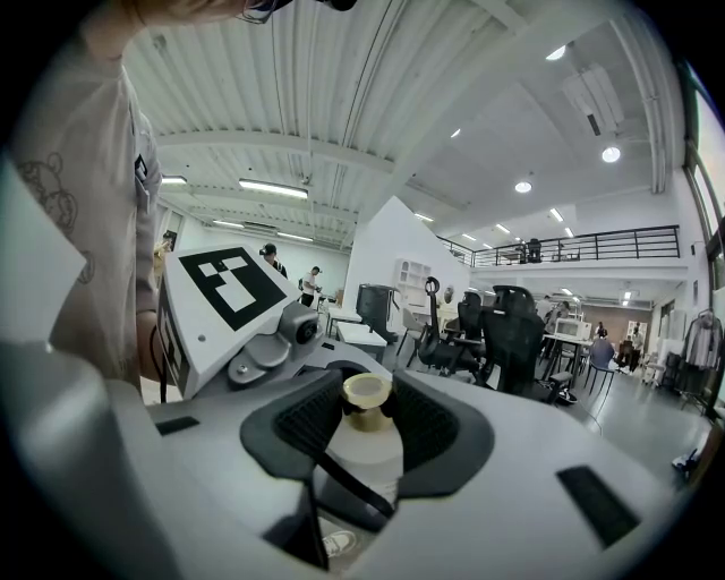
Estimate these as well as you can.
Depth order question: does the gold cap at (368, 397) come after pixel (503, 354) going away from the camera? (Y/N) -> N
